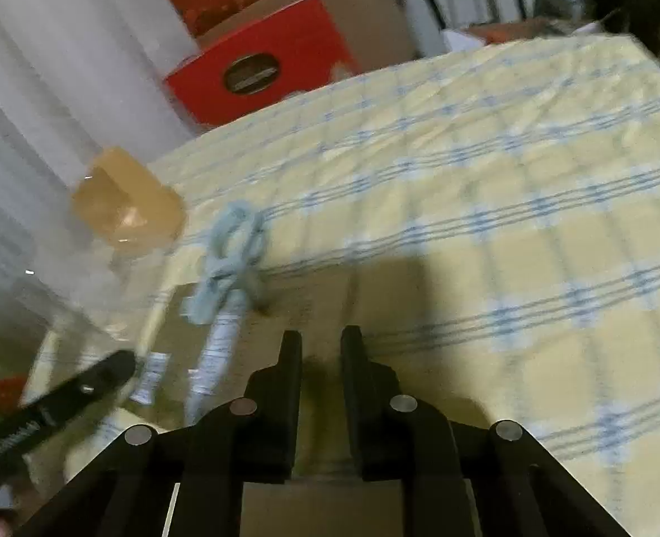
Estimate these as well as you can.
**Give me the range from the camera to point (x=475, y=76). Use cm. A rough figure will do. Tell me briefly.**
The distance between the lens and point (x=475, y=76) is 19 centimetres.

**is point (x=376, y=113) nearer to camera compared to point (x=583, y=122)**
nope

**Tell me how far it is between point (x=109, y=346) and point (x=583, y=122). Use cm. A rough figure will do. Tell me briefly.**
distance from point (x=109, y=346) to point (x=583, y=122) is roughly 33 centimetres

